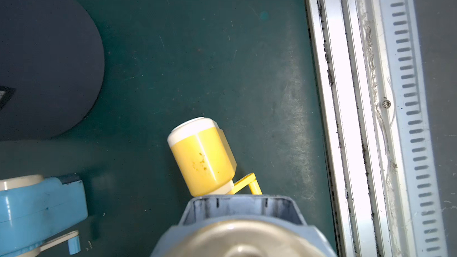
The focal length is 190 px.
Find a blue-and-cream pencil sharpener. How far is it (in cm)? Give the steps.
Pixel: (31, 206)
Edges: (23, 176), (36, 255)
Size in pixels = √((36 − 23)² + (255 − 176)²) = 80 px
Actual size ≈ 8.0 cm
Distance from the camera = focal length × actual size / size in pixels = 190 × 8.0 / 80 = 19.0 cm
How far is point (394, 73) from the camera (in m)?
0.24
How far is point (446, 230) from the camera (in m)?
0.24
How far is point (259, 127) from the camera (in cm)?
24.6
